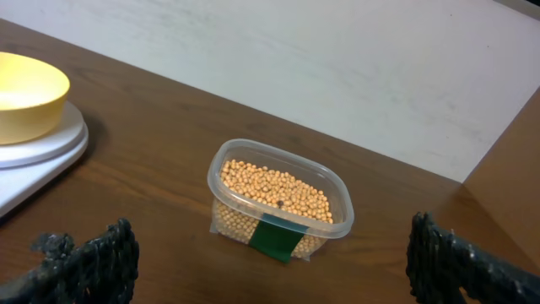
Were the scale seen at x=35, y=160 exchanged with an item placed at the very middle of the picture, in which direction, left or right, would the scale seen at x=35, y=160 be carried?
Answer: right
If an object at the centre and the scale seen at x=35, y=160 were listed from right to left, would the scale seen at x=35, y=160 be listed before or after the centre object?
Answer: after
